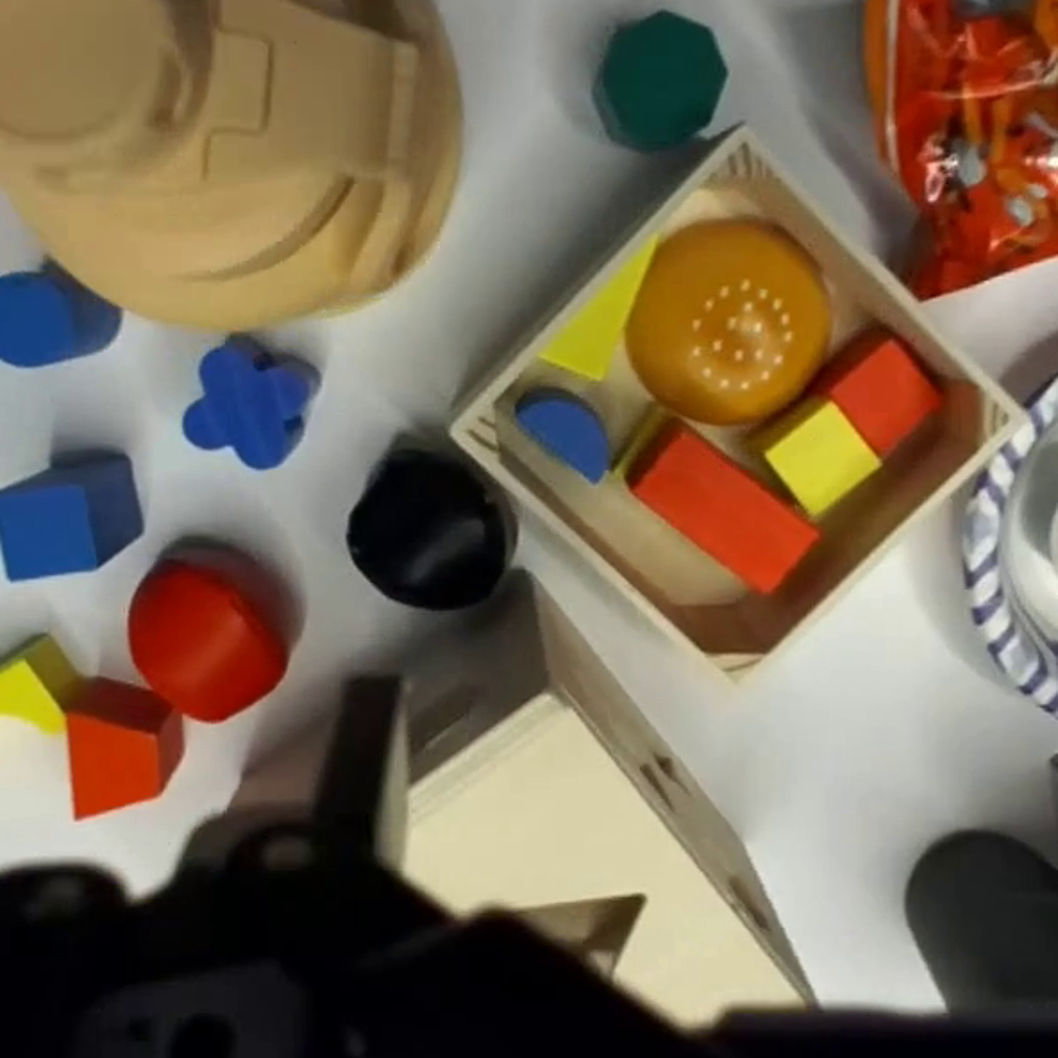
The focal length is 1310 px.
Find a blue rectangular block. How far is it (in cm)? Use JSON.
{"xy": [68, 517], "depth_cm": 41.9}
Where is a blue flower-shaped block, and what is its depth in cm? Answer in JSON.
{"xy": [254, 403], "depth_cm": 43.3}
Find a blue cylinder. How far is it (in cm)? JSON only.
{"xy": [49, 320], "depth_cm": 40.3}
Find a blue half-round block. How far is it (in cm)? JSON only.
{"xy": [565, 436], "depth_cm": 44.2}
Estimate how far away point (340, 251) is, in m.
0.258
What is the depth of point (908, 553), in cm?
49.2
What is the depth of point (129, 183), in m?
0.214
